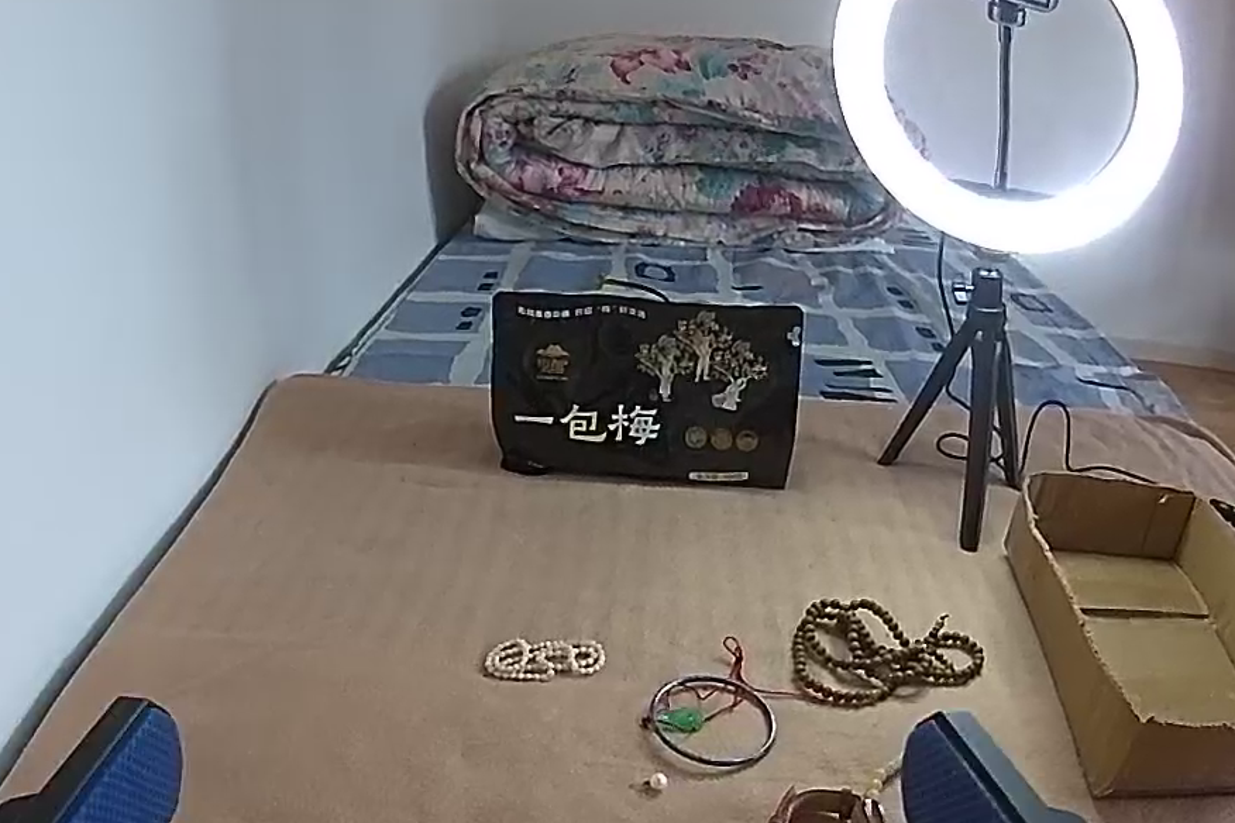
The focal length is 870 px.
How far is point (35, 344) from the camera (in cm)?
46.2
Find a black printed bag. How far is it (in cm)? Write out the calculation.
Pixel: (650, 407)
Edges: (488, 377), (798, 399)
Apparent size = √((798 − 488)² + (399 − 377)²) = 311 px
Real size ≈ 24.0 cm
Distance = focal length × real size / apparent size = 870 × 24.0 / 311 = 67.1 cm
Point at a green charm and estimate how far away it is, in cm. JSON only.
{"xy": [677, 722], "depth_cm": 45.8}
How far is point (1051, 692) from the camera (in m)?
0.451
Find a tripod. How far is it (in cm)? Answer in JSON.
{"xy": [1005, 69], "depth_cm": 49.2}
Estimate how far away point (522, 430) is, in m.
0.683
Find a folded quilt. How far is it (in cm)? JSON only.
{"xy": [671, 140], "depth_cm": 128.1}
